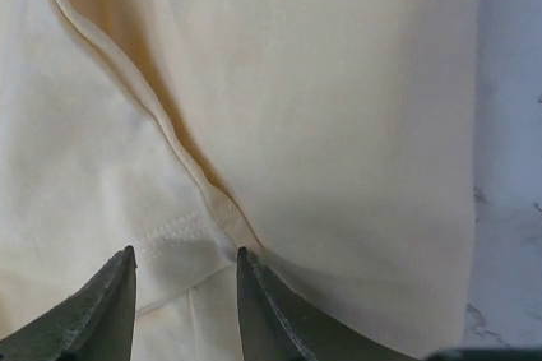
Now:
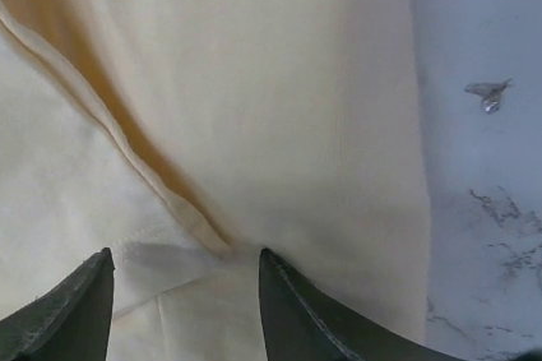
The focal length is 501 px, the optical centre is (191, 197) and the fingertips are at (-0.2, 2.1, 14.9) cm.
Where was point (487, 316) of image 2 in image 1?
out of view
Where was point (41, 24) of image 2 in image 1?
[101, 17]
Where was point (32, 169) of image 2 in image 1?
[77, 155]
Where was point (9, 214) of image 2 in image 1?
[50, 200]
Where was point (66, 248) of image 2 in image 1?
[102, 236]
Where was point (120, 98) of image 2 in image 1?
[170, 93]
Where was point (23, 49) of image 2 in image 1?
[81, 38]
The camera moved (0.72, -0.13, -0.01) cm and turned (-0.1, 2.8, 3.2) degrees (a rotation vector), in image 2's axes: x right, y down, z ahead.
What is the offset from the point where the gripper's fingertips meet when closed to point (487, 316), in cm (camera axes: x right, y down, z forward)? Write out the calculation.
Same point in image 1: out of view, so can't triangulate
Estimated depth ≈ 13.5 cm
Right of the camera ≈ 8.1 cm
Down from the camera ≈ 3.3 cm
From the fingertips = (right, down, depth) - fingertips = (8.1, 3.3, 13.5) - (-0.2, 2.1, 14.9) = (8.3, 1.2, -1.4) cm
Is that point where the fingertips would close? no
